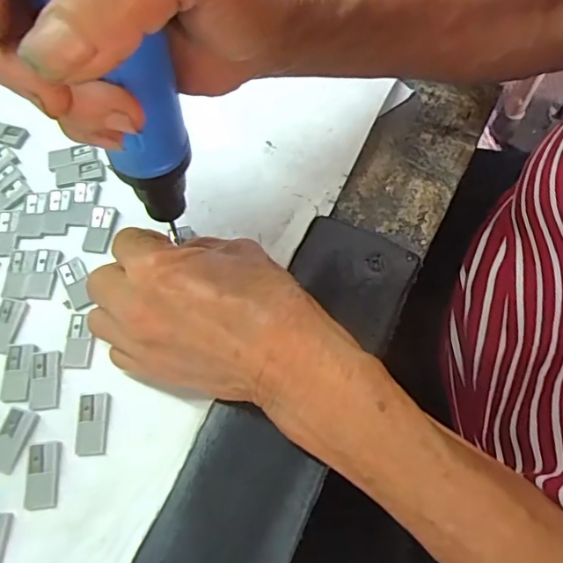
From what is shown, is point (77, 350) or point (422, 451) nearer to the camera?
point (422, 451)

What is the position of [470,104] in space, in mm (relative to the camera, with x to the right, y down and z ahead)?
(117, -110, 315)

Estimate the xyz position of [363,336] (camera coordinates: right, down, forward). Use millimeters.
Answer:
(39, 26, 241)

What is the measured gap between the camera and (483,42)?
0.247 m

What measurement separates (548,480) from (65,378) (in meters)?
0.219

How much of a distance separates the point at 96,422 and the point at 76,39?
0.172m

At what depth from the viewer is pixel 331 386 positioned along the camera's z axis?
19.0cm

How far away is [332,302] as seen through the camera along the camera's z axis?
25.0 cm

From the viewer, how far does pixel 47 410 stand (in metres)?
0.242

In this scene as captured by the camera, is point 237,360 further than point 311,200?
No

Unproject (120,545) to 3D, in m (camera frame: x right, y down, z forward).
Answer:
(-0.066, 0.108, 0.208)

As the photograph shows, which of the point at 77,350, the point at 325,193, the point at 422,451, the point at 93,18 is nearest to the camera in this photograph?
the point at 93,18

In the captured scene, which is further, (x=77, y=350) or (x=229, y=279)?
(x=77, y=350)

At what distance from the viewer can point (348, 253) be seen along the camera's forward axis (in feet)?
0.857

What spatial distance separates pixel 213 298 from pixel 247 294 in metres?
0.013

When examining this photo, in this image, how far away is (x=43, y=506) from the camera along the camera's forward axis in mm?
224

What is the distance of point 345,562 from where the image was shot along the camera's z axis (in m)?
0.356

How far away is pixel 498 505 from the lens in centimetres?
18.0

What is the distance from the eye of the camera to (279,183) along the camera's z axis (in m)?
0.292

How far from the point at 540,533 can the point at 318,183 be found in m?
0.195

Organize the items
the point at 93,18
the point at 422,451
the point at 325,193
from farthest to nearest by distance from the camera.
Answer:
1. the point at 325,193
2. the point at 422,451
3. the point at 93,18

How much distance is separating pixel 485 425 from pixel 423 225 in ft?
0.356

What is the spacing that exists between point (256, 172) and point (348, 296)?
96 mm
